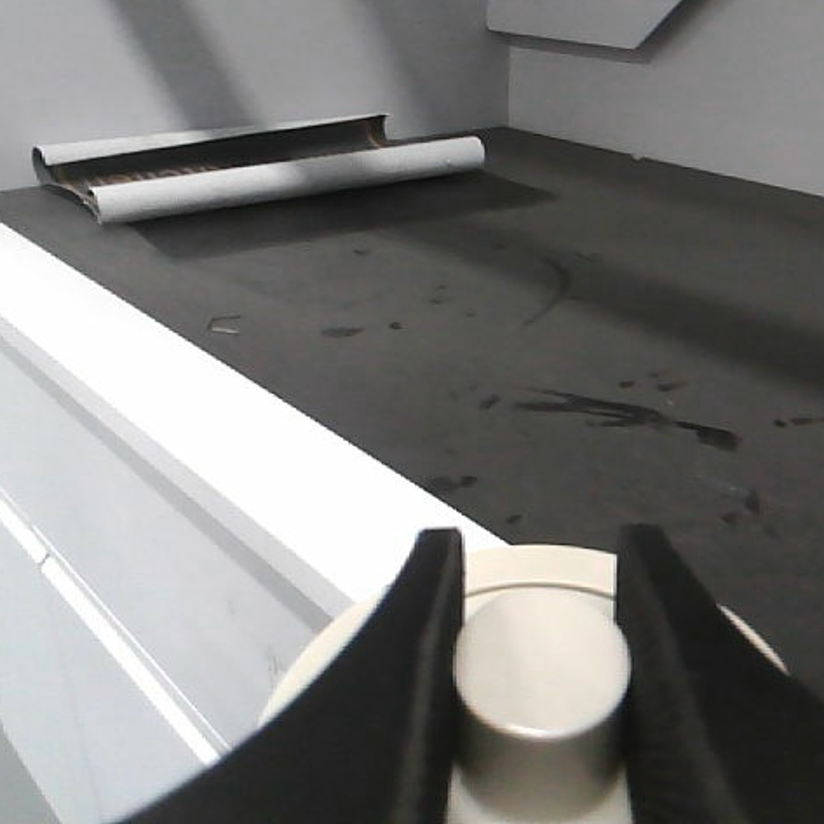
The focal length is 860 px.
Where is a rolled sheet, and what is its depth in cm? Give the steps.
Pixel: (274, 171)
Edge pixels: (50, 188), (484, 144)
Apparent span = sqrt((484 - 50)^2 + (188 - 144)^2) = 436 px
Real span: about 44.1 cm
Depth = focal length * real span / apparent span = 860 * 44.1 / 436 = 87.0 cm
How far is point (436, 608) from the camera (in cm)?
9.9
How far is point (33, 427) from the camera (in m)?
0.58
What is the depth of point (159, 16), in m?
0.89
